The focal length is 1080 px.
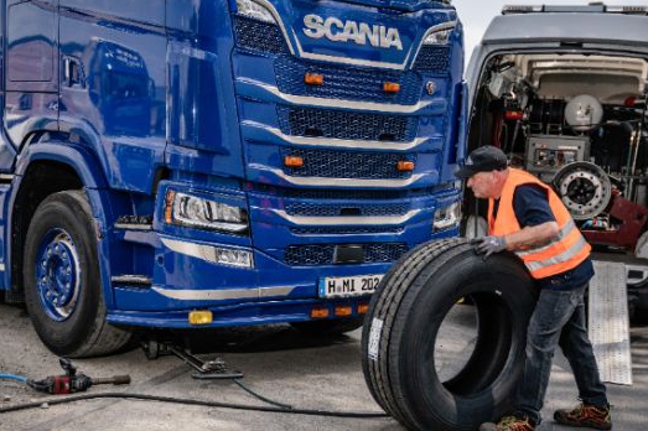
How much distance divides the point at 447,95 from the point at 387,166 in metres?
0.80

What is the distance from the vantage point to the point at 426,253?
5.49 metres

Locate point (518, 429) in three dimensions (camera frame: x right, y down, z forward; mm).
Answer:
(983, 1081, 5484)

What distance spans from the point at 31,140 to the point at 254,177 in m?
1.83

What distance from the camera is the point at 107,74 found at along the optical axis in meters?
6.55

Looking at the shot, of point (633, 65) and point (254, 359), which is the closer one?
point (254, 359)

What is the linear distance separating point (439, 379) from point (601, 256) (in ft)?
15.6

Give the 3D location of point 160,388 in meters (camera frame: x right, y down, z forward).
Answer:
(-0.97, 1.02, 6.30)

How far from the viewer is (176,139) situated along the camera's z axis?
6.23 m

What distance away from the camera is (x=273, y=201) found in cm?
649

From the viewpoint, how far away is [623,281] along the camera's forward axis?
8.71 metres

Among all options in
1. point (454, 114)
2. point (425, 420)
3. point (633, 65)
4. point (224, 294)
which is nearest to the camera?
point (425, 420)

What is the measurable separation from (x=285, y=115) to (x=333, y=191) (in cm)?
65

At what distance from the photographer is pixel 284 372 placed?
276 inches

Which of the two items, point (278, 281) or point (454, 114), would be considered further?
point (454, 114)

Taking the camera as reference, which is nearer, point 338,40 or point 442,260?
point 442,260

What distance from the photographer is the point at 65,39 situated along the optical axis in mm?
6860

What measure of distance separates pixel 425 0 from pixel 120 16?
2.10 metres

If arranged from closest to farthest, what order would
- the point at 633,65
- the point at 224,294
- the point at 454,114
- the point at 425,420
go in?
the point at 425,420 < the point at 224,294 < the point at 454,114 < the point at 633,65

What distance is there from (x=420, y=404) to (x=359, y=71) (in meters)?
2.36

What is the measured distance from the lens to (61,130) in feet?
22.7

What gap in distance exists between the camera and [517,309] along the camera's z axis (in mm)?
5702

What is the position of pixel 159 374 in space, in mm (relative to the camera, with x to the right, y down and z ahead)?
(-1036, 1002, 6712)
